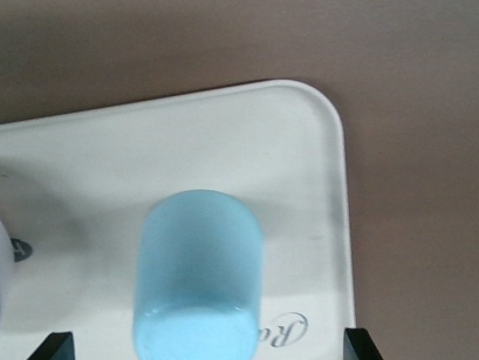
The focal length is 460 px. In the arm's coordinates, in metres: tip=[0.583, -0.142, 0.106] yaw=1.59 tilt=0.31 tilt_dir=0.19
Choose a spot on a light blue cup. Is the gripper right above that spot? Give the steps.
Light blue cup: pixel (198, 284)
Spot straight below the gripper: (211, 281)
Gap right in the picture ≈ -0.006 m
Gap up in the picture ≈ 0.000 m
Picture right, in the arm's axes = (cos(yaw), sin(yaw)) = (cos(1.59), sin(1.59)) = (-0.019, 1.000)
Picture up, in the arm's axes = (-sin(yaw), cos(yaw)) = (-1.000, -0.019)
Move = gap right × picture right + gap up × picture up = -0.006 × (-0.019, 1.000) + 0.000 × (-1.000, -0.019) = (0.000, -0.006) m
Goal = tip + move = (0.583, -0.142) + (0.000, -0.006) = (0.583, -0.148) m
Distance to move = √(0.000² + (-0.006)²) = 0.006 m
Lined up (within 0.02 m)? 0.006 < 0.02, so yes
